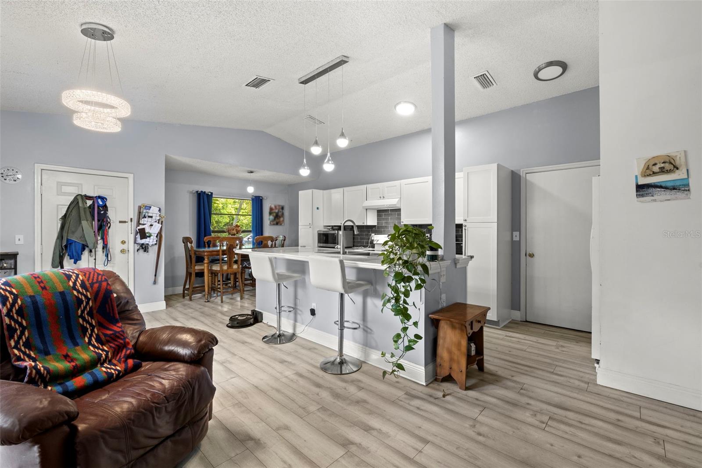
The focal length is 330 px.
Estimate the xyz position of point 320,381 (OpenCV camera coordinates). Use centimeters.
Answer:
(-25, 121, 267)

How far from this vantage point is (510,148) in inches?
177

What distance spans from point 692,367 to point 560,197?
2305 millimetres

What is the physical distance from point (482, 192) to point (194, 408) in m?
3.84

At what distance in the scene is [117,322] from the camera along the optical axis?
6.49 ft

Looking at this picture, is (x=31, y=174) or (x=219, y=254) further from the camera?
(x=219, y=254)

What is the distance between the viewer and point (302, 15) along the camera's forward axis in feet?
9.04

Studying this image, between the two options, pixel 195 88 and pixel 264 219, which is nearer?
pixel 195 88

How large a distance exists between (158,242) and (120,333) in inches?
146

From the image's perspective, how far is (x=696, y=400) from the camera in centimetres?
225

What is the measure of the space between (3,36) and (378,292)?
12.4ft

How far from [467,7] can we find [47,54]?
12.3 feet

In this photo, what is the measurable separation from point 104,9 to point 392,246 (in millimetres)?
2854

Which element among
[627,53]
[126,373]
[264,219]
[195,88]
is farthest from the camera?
[264,219]

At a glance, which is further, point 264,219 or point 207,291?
point 264,219

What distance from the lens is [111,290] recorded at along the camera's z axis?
6.64 feet

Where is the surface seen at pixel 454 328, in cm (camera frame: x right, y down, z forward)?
(81, 74, 257)

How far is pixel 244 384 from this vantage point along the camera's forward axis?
263cm

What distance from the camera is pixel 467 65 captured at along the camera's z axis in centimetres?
356

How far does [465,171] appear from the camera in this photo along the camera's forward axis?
171 inches

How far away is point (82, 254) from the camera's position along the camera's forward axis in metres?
4.52

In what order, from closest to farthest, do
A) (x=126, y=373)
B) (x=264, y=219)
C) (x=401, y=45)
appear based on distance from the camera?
(x=126, y=373) → (x=401, y=45) → (x=264, y=219)

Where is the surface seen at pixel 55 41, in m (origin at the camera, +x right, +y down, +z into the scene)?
(-2.54, -1.65, 2.80)
